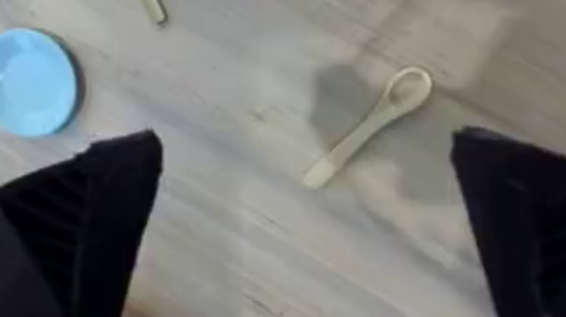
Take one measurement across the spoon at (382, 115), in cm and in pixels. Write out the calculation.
True size ≈ 10.9 cm
Edge pixels: (312, 186), (426, 72)
Size in the image = √((426 − 312)² + (186 − 72)²) = 161 px
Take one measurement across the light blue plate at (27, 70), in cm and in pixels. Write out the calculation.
True size ≈ 7.7 cm
Edge pixels: (27, 30), (27, 135)
Size in the image = 135 − 30 = 105 px
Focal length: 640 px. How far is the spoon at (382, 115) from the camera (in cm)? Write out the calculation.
Distance = focal length × true size ÷ size in the image = 640 × 10.9 ÷ 161 = 43.3 cm
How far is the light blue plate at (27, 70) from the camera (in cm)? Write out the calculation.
Distance = focal length × true size ÷ size in the image = 640 × 7.7 ÷ 105 = 46.9 cm
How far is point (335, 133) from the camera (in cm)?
43.2
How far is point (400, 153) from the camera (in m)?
0.42
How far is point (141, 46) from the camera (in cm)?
45.0
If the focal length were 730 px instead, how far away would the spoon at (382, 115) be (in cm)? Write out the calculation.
Distance = focal length × true size ÷ size in the image = 730 × 10.9 ÷ 161 = 49.4 cm
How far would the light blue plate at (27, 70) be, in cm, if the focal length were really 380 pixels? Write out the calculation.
Distance = focal length × true size ÷ size in the image = 380 × 7.7 ÷ 105 = 27.9 cm
